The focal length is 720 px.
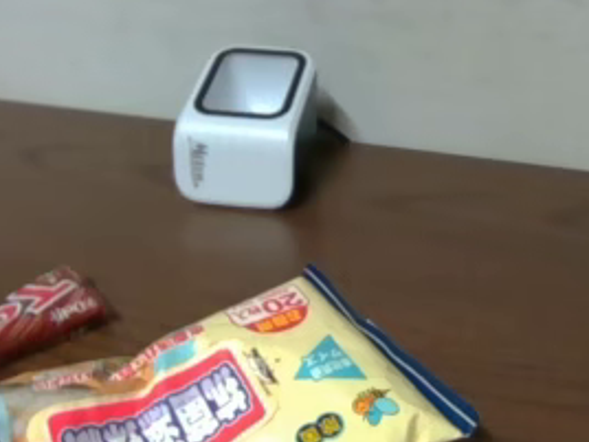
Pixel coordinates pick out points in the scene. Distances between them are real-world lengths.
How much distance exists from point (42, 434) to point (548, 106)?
439 mm

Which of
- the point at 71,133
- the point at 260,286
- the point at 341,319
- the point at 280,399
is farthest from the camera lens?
the point at 71,133

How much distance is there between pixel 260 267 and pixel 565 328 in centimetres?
19.2

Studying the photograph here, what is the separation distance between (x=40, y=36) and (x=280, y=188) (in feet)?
1.085

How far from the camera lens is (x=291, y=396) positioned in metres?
0.296

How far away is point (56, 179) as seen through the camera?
587 millimetres

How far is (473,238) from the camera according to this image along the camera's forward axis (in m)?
0.478

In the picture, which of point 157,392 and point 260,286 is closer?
point 157,392

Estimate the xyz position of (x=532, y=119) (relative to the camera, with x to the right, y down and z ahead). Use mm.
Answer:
(196, -83, 564)

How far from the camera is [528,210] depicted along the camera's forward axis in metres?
0.513

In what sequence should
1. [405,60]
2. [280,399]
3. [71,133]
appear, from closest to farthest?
[280,399], [405,60], [71,133]

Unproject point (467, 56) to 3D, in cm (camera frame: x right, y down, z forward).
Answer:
(13.9, -13.3, 56.3)

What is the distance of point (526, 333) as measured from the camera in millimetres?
385

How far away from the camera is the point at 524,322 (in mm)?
395

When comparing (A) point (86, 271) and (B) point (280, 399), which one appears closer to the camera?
(B) point (280, 399)

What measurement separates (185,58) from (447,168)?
255 mm

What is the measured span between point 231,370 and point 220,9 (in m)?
0.398

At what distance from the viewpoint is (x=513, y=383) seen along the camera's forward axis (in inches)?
13.82

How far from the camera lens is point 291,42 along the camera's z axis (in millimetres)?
615

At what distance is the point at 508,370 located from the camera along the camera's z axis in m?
0.360

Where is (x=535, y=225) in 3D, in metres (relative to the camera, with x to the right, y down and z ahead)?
(0.173, 0.003, 0.492)

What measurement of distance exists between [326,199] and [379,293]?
0.130 meters

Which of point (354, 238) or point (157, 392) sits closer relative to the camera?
point (157, 392)
